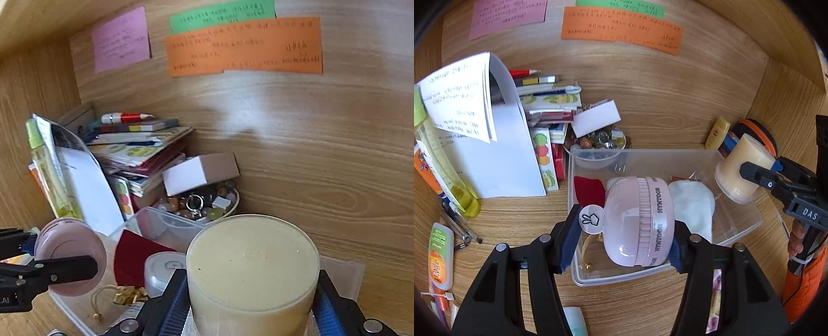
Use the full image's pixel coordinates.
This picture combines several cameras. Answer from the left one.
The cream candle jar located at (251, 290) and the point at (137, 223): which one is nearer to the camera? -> The cream candle jar located at (251, 290).
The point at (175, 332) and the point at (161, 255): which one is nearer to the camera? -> The point at (175, 332).
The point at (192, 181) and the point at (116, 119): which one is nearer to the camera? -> The point at (192, 181).
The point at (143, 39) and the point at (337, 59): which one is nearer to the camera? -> The point at (337, 59).
